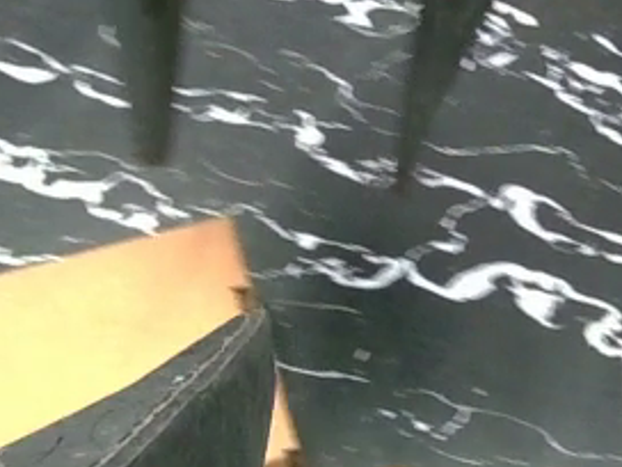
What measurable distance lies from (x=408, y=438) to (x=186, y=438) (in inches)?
8.62

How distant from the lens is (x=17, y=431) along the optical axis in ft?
0.914

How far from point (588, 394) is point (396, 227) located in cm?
10.5

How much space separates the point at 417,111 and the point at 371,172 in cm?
13.9

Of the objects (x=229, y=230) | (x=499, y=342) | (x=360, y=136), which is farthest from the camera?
(x=360, y=136)

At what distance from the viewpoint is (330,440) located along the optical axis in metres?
0.324

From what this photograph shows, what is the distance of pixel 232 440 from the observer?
0.450 feet

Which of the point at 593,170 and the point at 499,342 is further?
the point at 593,170

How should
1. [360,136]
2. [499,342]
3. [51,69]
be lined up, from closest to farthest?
[499,342], [360,136], [51,69]

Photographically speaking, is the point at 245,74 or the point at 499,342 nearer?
the point at 499,342

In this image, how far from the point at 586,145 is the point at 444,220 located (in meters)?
0.078

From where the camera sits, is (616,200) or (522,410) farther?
(616,200)

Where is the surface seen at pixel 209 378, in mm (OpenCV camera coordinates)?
(-13, 20, 125)

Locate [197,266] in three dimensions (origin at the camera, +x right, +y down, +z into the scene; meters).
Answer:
(-0.036, 0.011, 0.306)

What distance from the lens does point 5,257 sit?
381 millimetres

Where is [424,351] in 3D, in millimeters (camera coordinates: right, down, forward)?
(44, 45, 341)

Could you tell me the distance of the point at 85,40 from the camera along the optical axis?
45.2 cm

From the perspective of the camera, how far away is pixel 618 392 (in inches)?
12.75

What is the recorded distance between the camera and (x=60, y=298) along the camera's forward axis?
30.4 cm

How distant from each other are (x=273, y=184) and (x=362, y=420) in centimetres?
11.5

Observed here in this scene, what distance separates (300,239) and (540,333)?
0.105 m

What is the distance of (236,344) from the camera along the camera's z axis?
0.138 metres

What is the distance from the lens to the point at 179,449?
0.367ft
